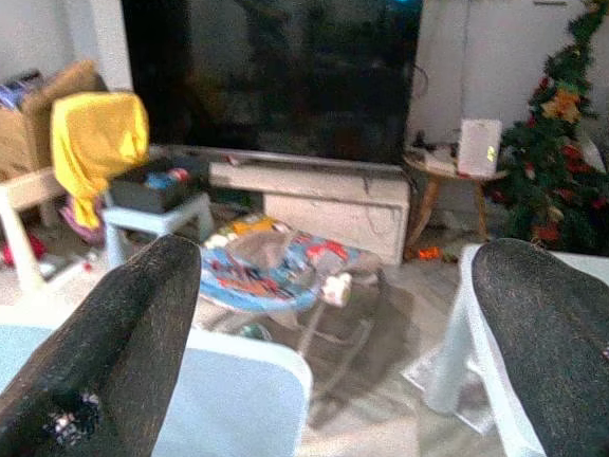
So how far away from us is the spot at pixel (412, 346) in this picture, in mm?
Roughly 1270 mm
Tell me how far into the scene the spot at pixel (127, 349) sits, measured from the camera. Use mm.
Roughly 63 mm
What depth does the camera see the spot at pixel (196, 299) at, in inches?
Roughly 4 in
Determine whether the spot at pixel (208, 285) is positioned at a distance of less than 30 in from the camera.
No
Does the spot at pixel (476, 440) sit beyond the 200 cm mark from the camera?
No
